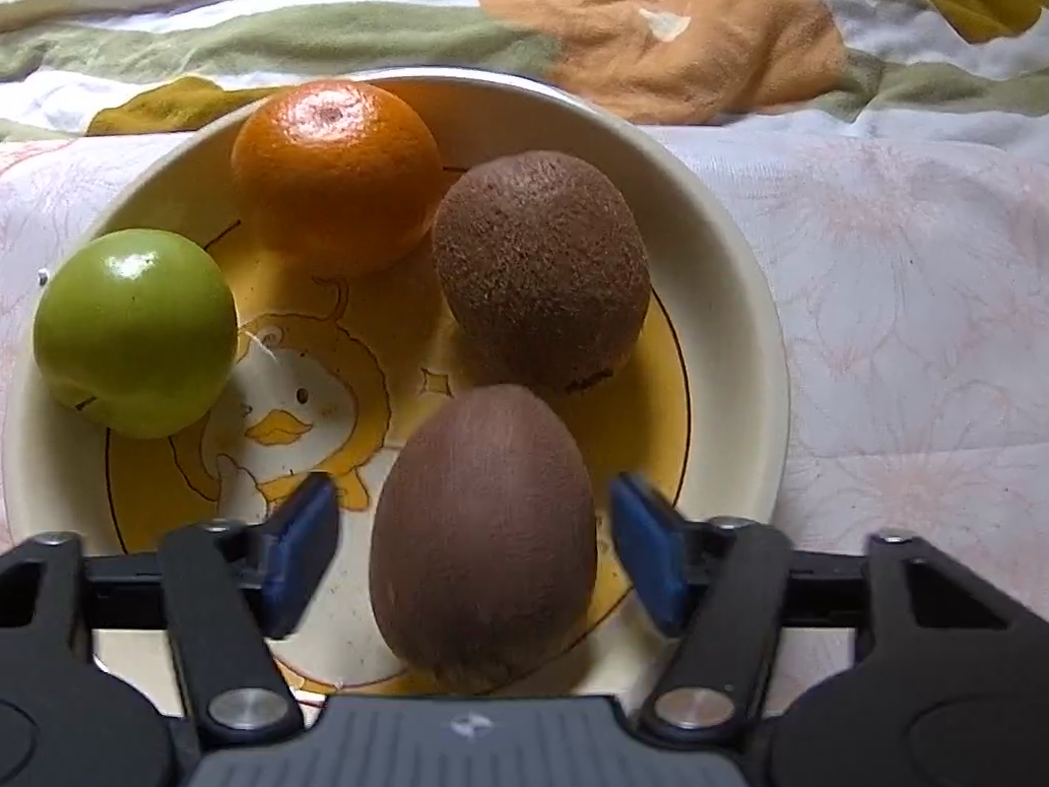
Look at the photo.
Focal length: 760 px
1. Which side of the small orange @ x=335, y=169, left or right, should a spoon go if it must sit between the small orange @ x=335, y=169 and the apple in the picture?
left
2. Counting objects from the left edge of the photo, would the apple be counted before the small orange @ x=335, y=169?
yes
